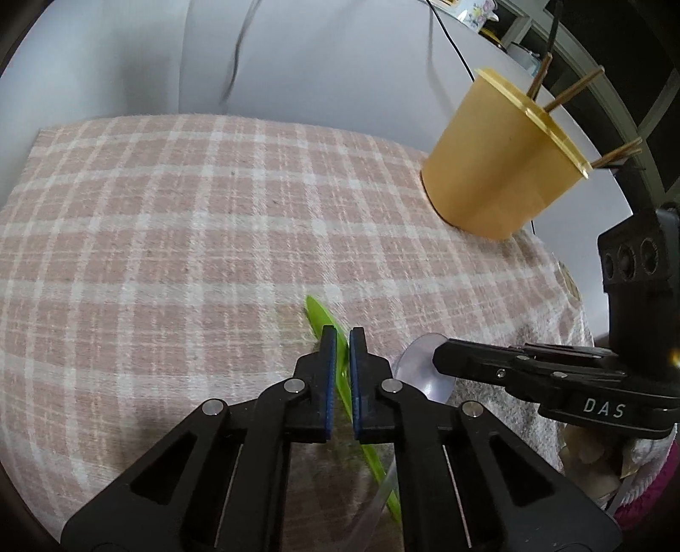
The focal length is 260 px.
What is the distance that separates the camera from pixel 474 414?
62mm

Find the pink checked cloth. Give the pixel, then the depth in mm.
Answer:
[169,238], 138 mm

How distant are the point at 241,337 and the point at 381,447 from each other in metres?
0.099

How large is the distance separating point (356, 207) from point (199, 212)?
128 mm

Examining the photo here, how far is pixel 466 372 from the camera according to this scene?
4.78 inches

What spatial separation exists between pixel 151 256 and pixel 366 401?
5.58 inches

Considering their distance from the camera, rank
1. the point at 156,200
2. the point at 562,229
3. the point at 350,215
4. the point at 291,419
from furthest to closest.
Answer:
the point at 562,229
the point at 350,215
the point at 156,200
the point at 291,419

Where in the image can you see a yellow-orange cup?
(497, 166)

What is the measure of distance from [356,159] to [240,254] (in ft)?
0.567

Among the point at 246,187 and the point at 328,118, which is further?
the point at 328,118

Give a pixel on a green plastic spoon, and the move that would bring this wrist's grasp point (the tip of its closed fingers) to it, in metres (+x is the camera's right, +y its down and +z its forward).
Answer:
(316, 316), offset (-0.014, -0.007, 0.017)

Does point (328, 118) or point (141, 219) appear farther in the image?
point (328, 118)

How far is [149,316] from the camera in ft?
0.363

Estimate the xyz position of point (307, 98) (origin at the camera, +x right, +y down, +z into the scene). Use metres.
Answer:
(-0.046, -0.236, 0.307)

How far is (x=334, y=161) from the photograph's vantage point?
0.247 meters

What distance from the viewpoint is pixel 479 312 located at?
0.695 ft

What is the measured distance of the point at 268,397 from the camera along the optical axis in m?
0.076

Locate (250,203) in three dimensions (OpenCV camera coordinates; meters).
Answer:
(-0.067, -0.047, 0.179)

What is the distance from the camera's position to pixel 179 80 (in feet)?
0.897

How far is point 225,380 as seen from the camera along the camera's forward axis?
0.113m
